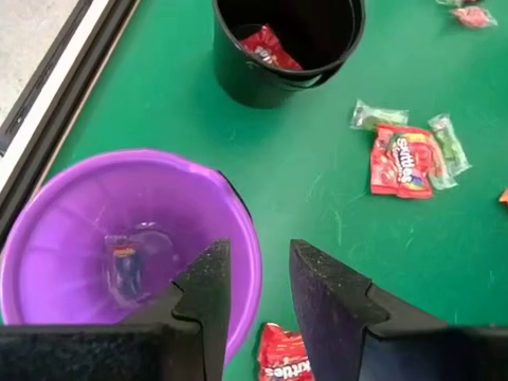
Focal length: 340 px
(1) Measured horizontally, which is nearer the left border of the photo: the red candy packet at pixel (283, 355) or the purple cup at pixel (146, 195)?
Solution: the purple cup
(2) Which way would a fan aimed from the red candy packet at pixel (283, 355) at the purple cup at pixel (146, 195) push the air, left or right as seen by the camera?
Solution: left
